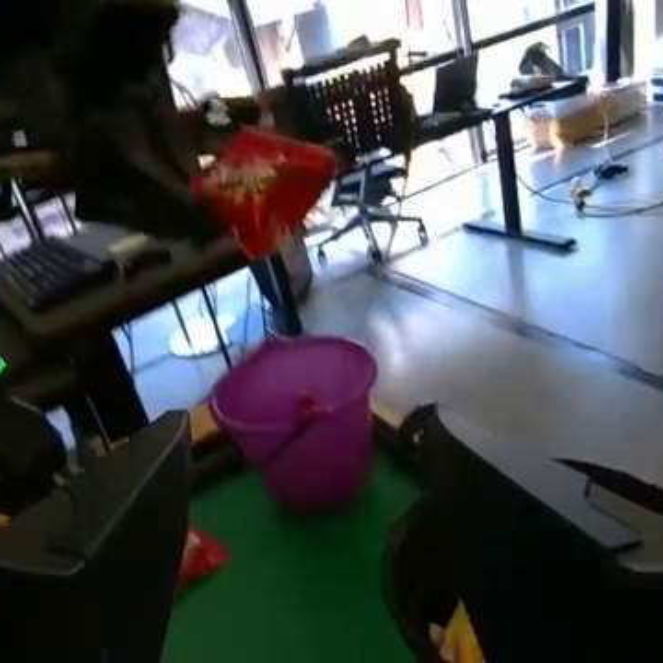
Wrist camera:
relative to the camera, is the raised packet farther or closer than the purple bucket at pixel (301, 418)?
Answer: Closer.
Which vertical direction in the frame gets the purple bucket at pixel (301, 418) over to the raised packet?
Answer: Up.
